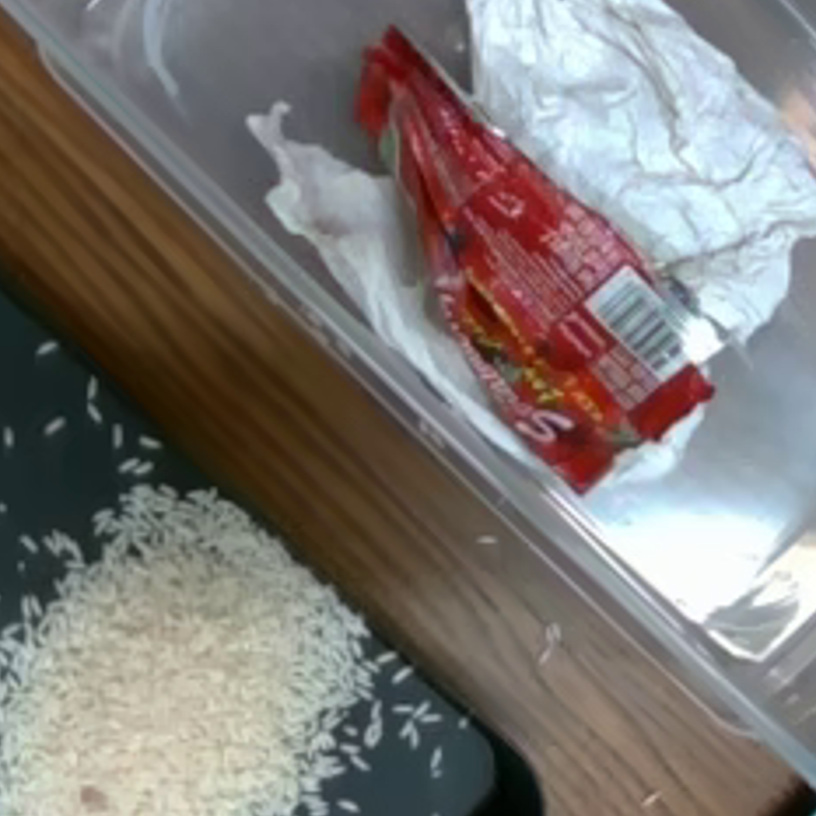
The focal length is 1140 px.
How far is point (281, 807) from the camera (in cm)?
35.5
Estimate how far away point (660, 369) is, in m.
0.320
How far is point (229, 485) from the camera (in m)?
0.349
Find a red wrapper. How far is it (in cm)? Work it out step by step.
Position in the image: (562, 313)
Opposite edges: (362, 89), (656, 436)
Apparent span = √((656 − 362)² + (436 − 89)²) = 455 px
Real span ≈ 12.9 cm
Depth = focal length × real span ÷ apparent span = 1140 × 12.9 ÷ 455 = 32.3 cm
